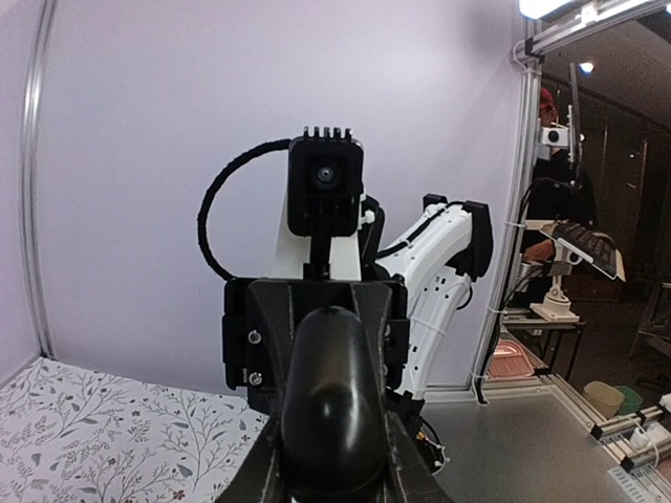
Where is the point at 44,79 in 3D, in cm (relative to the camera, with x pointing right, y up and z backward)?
(-62.7, 36.5, -54.4)

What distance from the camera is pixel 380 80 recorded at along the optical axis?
23.34 inches

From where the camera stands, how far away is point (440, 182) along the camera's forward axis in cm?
63.7

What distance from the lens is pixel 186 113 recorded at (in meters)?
0.588

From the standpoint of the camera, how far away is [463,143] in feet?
2.044

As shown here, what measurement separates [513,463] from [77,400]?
80.3 centimetres

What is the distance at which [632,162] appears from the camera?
10.214ft

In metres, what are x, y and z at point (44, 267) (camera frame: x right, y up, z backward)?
(-0.653, -0.048, -0.630)

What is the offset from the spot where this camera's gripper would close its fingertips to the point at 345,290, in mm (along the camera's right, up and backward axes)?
(6, 30, -82)

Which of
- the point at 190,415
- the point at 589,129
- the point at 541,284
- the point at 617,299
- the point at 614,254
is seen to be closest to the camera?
the point at 190,415

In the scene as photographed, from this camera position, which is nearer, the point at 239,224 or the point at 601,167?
the point at 239,224

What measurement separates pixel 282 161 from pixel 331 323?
554 mm

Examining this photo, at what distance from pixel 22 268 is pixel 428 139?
35.47 inches

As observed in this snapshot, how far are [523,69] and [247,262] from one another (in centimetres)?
66.4

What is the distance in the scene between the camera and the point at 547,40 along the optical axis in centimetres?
47.1

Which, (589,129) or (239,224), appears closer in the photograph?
(239,224)

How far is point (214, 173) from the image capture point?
24.18 inches

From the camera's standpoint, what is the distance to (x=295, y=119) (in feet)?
1.975

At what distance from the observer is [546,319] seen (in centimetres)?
111.0

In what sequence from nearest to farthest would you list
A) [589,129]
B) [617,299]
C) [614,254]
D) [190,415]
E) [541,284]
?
[190,415] < [614,254] < [541,284] < [589,129] < [617,299]

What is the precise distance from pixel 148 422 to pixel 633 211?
4.857 m

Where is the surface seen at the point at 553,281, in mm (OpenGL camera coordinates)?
(819, -129, -1152)

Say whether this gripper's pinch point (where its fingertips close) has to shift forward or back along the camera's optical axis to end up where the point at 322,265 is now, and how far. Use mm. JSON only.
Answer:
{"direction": "forward", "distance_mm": 100}

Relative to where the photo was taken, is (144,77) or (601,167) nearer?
(144,77)

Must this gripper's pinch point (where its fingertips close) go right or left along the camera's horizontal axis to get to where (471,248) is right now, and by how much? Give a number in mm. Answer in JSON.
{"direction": "right", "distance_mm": 187}

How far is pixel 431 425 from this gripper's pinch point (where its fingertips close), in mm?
615

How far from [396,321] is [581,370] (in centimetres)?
288.8
